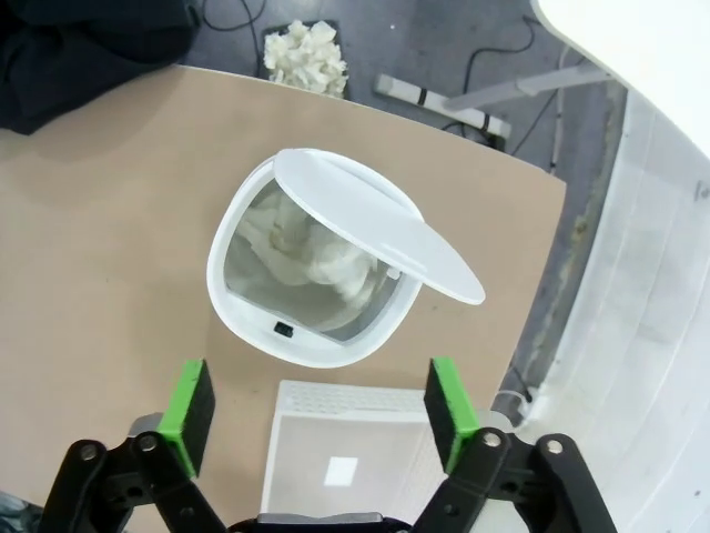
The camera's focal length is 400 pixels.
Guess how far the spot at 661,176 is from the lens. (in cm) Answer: Somewhere near 113.7 centimetres.
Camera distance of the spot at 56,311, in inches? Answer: Looks like 13.1 inches.
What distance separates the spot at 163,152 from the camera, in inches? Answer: Its depth is about 12.6 inches.
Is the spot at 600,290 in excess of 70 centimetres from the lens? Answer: Yes
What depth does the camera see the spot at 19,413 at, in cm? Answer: It's about 35.0 centimetres away.
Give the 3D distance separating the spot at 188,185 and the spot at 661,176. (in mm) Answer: About 1522 millimetres, straight-line.
